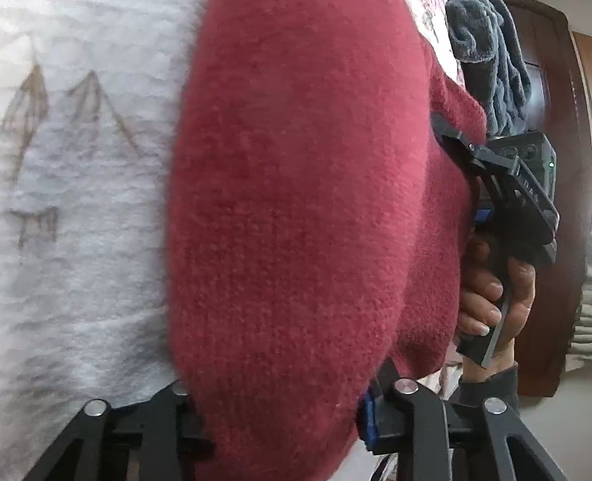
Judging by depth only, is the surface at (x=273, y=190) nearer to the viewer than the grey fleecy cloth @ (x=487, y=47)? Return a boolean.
true

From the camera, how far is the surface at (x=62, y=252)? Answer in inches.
~2.4 in

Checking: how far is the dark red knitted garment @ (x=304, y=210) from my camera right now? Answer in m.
~0.075 m

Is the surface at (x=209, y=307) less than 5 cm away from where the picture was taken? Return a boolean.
false

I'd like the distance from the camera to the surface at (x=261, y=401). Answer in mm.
~70 mm

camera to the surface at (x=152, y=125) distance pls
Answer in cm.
~7.6 cm

